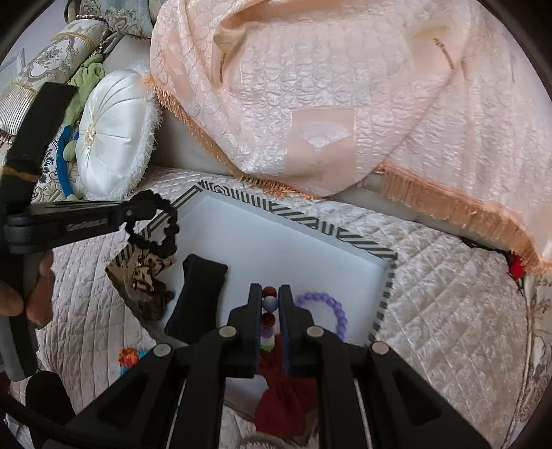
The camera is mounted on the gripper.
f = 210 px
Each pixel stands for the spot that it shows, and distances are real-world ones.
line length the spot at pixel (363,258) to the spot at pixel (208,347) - 0.23 m
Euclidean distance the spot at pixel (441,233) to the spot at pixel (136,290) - 0.44 m
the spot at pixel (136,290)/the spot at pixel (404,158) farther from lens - the spot at pixel (404,158)
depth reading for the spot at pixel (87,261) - 0.31 m
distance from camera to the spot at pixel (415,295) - 0.21 m
